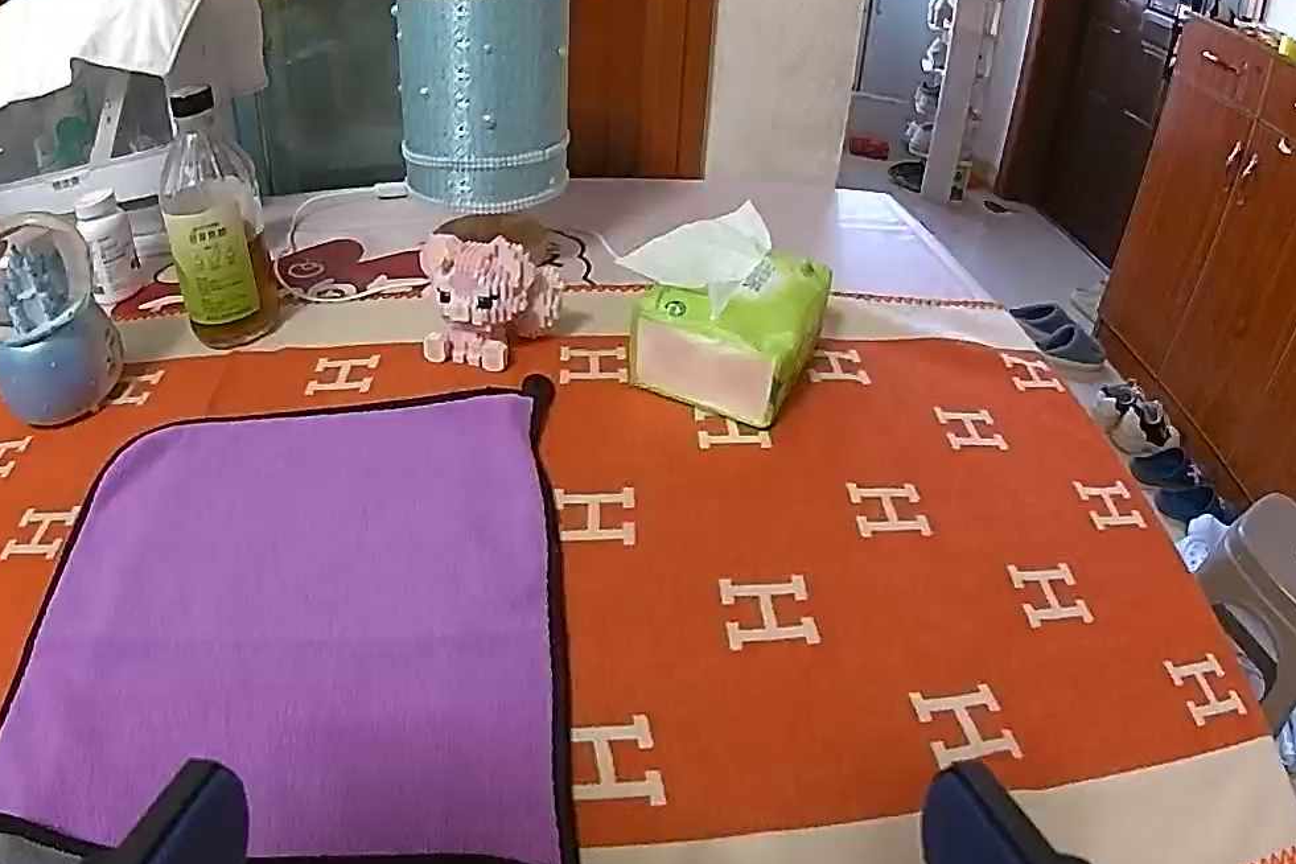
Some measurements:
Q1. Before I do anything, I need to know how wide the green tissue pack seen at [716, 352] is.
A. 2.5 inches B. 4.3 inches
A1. B. 4.3 inches

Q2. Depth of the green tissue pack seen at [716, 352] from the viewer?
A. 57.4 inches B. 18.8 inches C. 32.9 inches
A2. B. 18.8 inches

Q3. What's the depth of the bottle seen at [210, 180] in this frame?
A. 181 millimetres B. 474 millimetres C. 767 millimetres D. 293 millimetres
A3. B. 474 millimetres

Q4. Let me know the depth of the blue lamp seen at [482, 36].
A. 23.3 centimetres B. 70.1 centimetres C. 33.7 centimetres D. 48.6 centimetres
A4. D. 48.6 centimetres

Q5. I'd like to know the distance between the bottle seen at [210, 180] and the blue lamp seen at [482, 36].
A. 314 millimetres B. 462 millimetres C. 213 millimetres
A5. C. 213 millimetres

